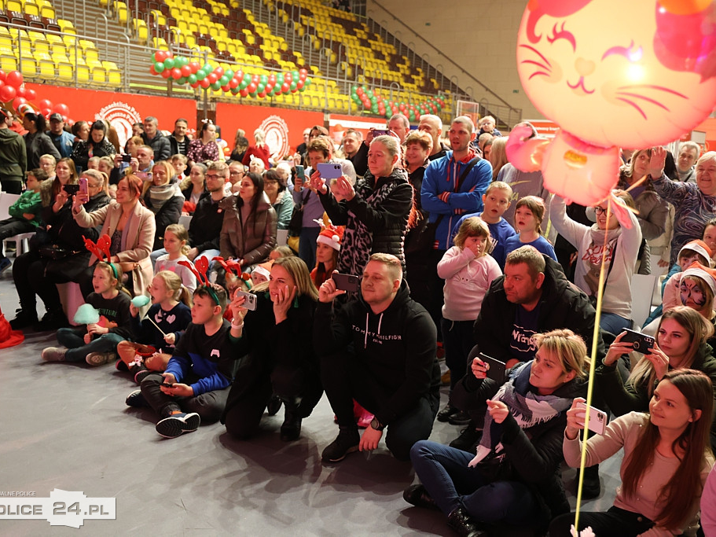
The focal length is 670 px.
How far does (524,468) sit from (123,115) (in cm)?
876

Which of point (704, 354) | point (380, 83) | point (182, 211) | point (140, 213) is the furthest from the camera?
point (380, 83)

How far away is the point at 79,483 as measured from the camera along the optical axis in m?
2.83

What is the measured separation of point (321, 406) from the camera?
149 inches

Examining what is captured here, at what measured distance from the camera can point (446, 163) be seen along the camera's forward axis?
4.34 metres

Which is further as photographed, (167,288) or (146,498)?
(167,288)

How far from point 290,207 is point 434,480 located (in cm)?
338

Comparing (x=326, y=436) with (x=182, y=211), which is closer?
(x=326, y=436)

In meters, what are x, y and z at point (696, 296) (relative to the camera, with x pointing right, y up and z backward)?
(1.48, -0.12, -2.87)

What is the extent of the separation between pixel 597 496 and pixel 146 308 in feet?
10.9

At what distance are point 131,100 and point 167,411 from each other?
743cm

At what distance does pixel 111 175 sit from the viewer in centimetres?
658

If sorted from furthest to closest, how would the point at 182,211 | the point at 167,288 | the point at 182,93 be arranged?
the point at 182,93, the point at 182,211, the point at 167,288

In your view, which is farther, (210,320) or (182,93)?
(182,93)

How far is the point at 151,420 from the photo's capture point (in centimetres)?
350

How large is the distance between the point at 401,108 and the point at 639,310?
11.0 meters

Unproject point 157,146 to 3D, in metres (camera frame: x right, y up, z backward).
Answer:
(-2.32, 1.41, -7.74)

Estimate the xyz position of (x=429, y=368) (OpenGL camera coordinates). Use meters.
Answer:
(0.33, -0.47, -3.10)

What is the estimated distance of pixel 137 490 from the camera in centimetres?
278

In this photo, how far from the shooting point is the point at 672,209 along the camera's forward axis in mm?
4712

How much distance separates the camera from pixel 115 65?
10.3m

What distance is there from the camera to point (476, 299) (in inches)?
141

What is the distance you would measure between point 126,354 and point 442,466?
225 centimetres
